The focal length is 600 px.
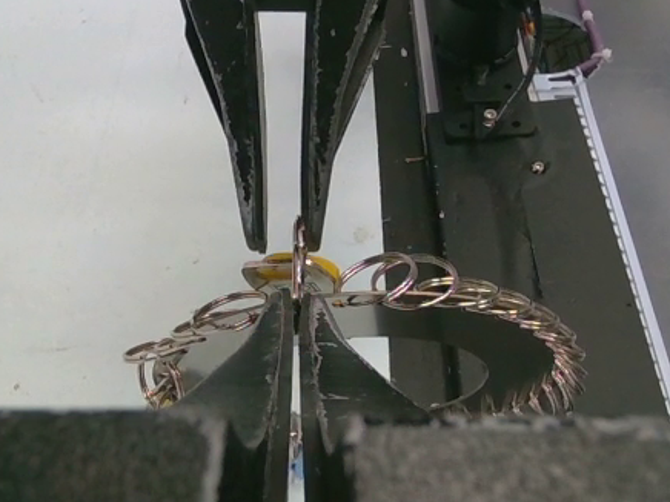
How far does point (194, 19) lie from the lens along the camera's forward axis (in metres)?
0.13

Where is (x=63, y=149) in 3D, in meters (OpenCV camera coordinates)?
(-0.229, -0.086, 0.492)

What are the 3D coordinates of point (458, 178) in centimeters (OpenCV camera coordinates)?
(9.2, -5.4, 45.6)

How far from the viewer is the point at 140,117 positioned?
0.51 m

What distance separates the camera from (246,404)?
0.270ft

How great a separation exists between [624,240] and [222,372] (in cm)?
39.3

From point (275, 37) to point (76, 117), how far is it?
19.3 cm

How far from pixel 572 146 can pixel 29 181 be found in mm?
432

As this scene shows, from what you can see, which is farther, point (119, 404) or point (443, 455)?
point (119, 404)

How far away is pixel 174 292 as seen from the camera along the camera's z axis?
418mm

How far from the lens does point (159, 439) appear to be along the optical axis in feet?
0.11

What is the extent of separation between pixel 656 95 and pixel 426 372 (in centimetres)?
30.1

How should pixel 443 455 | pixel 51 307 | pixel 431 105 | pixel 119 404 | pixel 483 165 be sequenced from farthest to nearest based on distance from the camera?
pixel 431 105
pixel 483 165
pixel 51 307
pixel 119 404
pixel 443 455

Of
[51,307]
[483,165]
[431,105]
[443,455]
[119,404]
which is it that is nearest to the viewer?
[443,455]

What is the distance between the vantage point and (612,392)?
1.216 feet

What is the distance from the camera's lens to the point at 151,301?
0.41 metres

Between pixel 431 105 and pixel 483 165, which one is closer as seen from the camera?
pixel 483 165

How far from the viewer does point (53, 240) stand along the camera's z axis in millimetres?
446

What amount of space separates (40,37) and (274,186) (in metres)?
0.31

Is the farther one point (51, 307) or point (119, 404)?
point (51, 307)

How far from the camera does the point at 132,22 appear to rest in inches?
22.48

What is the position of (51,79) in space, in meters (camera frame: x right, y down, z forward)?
(-0.263, -0.160, 0.538)

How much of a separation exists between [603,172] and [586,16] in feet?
0.55
